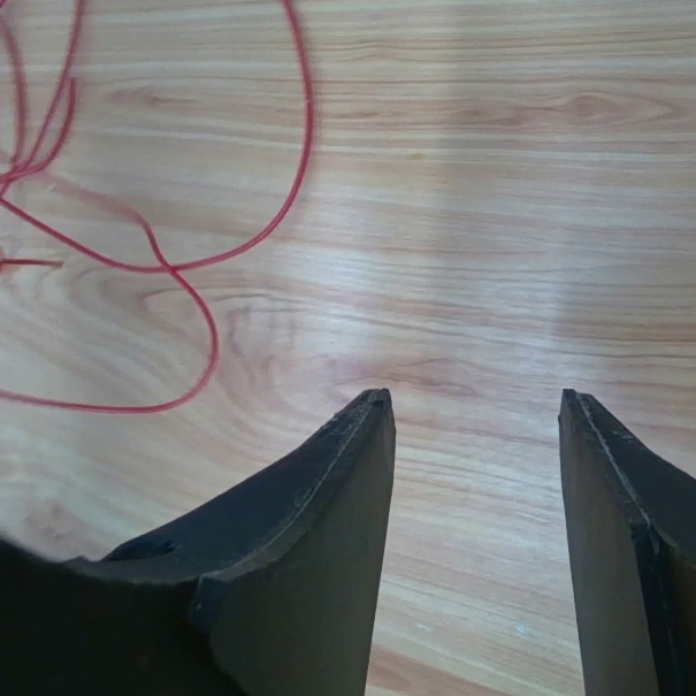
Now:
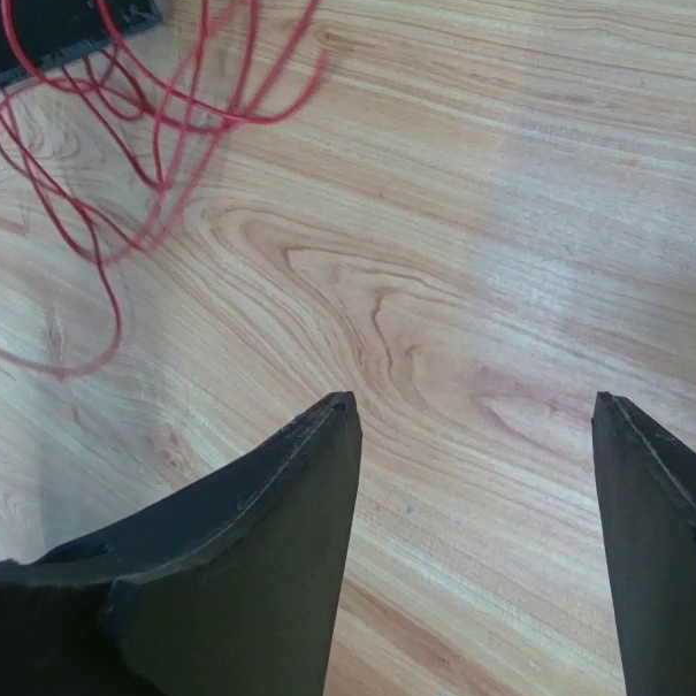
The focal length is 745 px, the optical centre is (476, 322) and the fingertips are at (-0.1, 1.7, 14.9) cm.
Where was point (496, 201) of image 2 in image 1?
[318, 212]
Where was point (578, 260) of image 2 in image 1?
[392, 246]
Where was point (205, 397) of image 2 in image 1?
[83, 460]
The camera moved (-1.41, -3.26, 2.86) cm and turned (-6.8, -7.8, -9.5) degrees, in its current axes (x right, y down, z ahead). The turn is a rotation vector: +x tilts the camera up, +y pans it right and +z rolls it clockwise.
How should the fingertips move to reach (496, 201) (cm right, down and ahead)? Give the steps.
Same point in image 1: (318, 212)
Lens distortion: small
Without the rotation = (318, 212) rotated by (6.8, 7.8, 9.5) degrees = (446, 106)
Parallax in y = 106 - 201 = -95 px
Pixels from centre = 106 - 322 = -216 px
Depth = (focal length * move down - pixels from centre * move ahead) / parallax = (745 * (-3.26) - (-216) * 2.86) / (-95) = (-2428.7 - (-617.76)) / (-95) = -1810.94 / (-95) = 19.1 cm
Right of the camera = (x - centre x) * depth / focal length = (496 - 476) * 19.1 / 745 = 0.5 cm
Down from the camera = (y - centre y) * depth / focal length = (201 - 322) * 19.1 / 745 = -3.1 cm
Offset = (right, down, depth) - fingertips = (0.5, -3.1, 19.1) - (-0.1, 1.7, 14.9) = (0.6, -4.8, 4.2) cm
Is that point where the fingertips would close? no
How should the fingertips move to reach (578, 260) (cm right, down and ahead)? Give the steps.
Same point in image 1: (392, 246)
Lens distortion: small
Without the rotation = (392, 246) rotated by (6.8, 7.8, 9.5) degrees = (514, 151)
Parallax in y = 151 - 260 = -109 px
Pixels from centre = 151 - 322 = -171 px
Depth = (focal length * move down - pixels from centre * move ahead) / parallax = (745 * (-3.26) - (-171) * 2.86) / (-109) = (-2428.7 - (-489.06)) / (-109) = -1939.64 / (-109) = 17.8 cm
Right of the camera = (x - centre x) * depth / focal length = (578 - 476) * 17.8 / 745 = 2.4 cm
Down from the camera = (y - centre y) * depth / focal length = (260 - 322) * 17.8 / 745 = -1.5 cm
Offset = (right, down, depth) - fingertips = (2.4, -1.5, 17.8) - (-0.1, 1.7, 14.9) = (2.5, -3.2, 2.9) cm
Is that point where the fingertips would close? no
